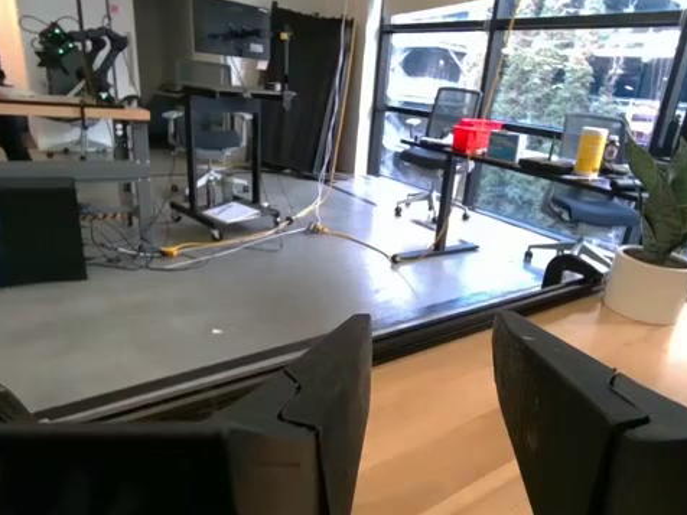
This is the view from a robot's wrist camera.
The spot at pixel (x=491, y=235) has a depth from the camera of 3.54m.
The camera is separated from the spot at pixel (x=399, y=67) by 4.51m.
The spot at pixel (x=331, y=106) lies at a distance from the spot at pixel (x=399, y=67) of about 0.77m.
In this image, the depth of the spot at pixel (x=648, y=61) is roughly 2.95m.
